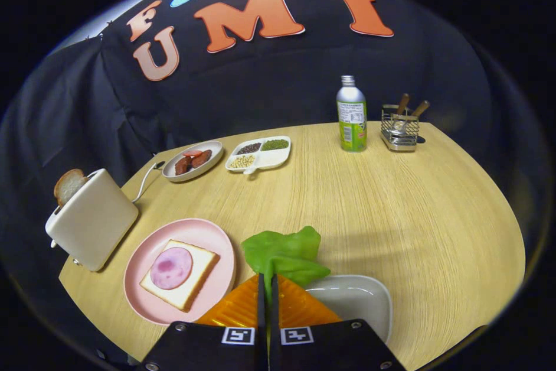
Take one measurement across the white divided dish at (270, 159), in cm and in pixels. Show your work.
Actual span ≈ 17.3 cm
Edge pixels: (226, 162), (291, 146)
Apparent span = sqrt((291 - 226)^2 + (162 - 146)^2) = 67 px
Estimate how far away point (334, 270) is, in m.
0.216
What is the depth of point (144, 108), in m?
0.837
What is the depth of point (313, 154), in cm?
44.2
